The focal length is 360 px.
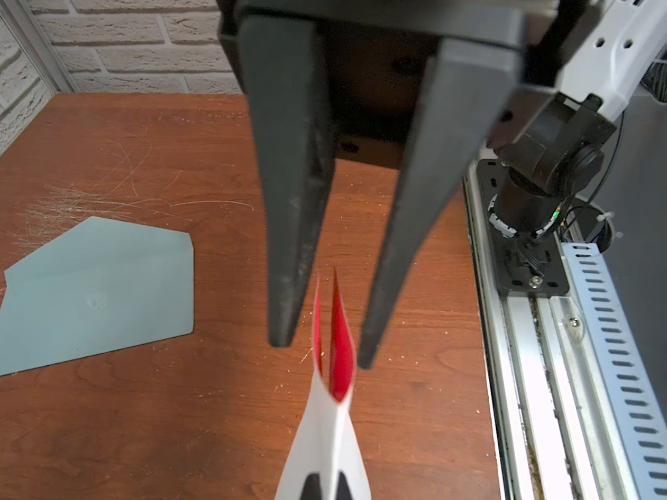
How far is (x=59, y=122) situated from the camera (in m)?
0.614

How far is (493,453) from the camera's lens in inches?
11.55

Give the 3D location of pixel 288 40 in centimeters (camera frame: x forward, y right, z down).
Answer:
(9.2, -1.1, -4.7)

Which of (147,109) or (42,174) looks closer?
(42,174)

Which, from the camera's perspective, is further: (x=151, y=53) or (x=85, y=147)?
(x=151, y=53)

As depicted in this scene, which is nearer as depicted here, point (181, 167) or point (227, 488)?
point (227, 488)

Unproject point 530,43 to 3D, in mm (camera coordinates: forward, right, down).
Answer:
(100, 52, -50)

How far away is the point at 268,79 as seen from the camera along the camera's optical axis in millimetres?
93

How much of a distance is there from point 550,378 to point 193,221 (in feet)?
1.441

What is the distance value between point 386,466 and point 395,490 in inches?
0.68

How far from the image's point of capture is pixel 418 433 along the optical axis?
304mm

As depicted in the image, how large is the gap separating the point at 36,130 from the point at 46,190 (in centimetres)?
15.9

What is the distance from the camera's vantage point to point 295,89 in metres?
0.092

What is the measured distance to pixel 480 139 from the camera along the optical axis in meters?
0.089

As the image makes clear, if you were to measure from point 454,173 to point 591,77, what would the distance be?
0.293m

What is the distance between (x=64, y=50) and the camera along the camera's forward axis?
0.669m

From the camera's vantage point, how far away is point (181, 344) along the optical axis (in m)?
0.364

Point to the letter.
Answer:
(326, 437)
